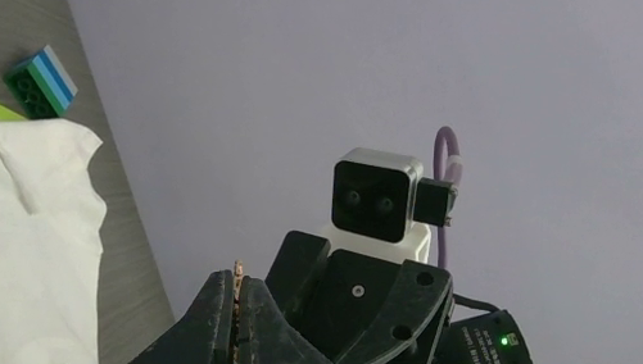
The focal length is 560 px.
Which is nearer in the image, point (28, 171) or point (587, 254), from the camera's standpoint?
point (28, 171)

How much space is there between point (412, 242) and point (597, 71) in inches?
22.82

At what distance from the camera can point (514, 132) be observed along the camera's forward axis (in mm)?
771

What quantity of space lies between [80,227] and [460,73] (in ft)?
1.72

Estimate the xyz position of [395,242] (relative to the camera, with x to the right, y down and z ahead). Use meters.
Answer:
(0.038, 0.032, 0.297)

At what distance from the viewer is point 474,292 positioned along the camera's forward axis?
0.77 m

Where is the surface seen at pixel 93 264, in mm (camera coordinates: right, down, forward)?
(-260, 94, 596)

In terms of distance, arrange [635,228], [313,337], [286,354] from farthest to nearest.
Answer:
[635,228]
[313,337]
[286,354]

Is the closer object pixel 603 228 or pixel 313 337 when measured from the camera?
pixel 313 337

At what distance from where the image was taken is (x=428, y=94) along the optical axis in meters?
0.78

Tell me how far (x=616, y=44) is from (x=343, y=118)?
1.142 ft

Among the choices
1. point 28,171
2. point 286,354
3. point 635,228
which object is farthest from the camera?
point 635,228

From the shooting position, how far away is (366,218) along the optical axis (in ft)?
0.98

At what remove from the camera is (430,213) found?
0.970 feet

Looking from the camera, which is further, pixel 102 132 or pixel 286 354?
pixel 102 132

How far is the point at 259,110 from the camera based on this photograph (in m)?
0.80

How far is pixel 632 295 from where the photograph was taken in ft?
2.48

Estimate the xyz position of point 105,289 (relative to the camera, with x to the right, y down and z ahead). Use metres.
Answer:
(-0.255, 0.126, 0.621)

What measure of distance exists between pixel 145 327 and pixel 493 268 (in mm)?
467

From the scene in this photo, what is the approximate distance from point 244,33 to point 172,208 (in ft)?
0.90

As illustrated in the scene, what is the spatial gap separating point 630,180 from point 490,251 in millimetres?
189

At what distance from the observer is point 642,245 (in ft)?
2.48

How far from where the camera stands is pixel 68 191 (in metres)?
0.58
